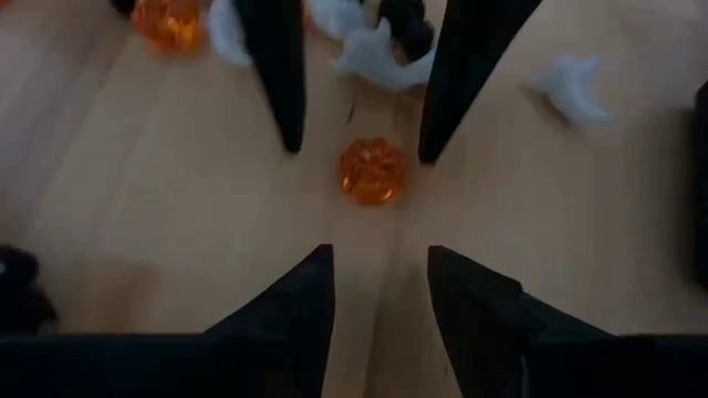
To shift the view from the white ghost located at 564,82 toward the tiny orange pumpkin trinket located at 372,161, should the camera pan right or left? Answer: left
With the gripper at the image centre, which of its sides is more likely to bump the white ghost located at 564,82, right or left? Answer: right
